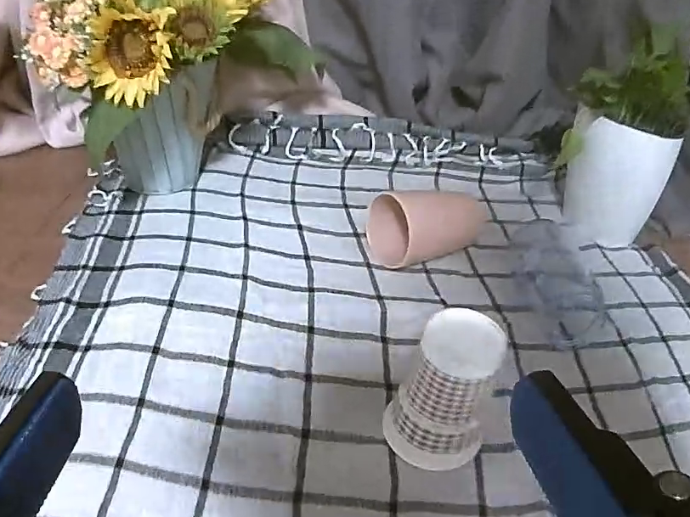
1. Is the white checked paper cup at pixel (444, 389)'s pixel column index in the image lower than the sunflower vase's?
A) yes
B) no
B) no
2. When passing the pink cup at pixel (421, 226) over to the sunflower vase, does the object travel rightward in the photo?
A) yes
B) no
B) no
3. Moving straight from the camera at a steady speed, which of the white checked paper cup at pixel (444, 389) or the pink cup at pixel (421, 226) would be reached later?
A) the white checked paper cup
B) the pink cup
B) the pink cup
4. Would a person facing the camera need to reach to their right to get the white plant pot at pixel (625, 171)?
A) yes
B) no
B) no
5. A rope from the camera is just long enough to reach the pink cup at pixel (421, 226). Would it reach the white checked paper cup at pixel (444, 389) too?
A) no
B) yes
B) yes
